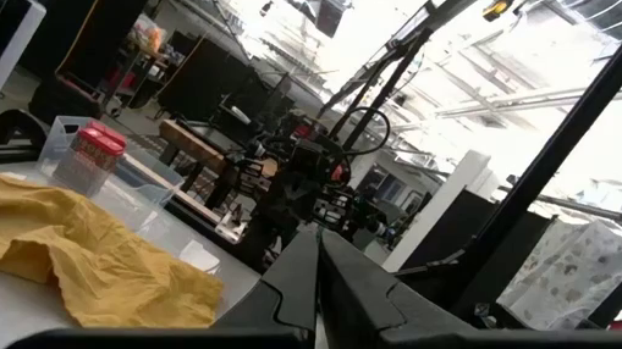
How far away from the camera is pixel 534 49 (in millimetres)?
3465

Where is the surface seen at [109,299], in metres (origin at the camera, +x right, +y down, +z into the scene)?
(-0.212, 0.132, 0.397)

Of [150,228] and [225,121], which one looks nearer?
[150,228]

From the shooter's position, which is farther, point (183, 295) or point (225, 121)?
point (225, 121)

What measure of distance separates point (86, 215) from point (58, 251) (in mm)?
127

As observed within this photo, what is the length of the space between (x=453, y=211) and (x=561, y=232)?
97.1cm

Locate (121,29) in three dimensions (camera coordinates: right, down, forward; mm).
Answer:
(-1673, -1278, 3393)

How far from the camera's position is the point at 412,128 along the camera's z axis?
4.737 metres

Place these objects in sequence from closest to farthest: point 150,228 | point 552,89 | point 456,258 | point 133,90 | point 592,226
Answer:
point 150,228, point 456,258, point 592,226, point 552,89, point 133,90

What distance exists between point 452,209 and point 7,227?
12.773 feet

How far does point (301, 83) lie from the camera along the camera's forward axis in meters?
4.810

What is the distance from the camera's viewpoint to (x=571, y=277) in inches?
105.11

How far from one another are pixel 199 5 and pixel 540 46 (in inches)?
142.12

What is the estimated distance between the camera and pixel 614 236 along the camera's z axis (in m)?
2.576

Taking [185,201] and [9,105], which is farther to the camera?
[9,105]

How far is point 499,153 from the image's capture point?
180.02 inches

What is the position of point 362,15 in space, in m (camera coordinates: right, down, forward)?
(0.550, -1.735, 4.386)

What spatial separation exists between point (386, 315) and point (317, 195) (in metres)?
0.540

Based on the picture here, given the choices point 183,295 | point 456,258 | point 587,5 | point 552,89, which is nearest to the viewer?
point 183,295

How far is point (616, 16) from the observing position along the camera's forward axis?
86.61 inches

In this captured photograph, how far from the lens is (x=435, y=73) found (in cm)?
466.1

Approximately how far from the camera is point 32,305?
32.9 centimetres

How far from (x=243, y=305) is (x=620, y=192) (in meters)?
4.653
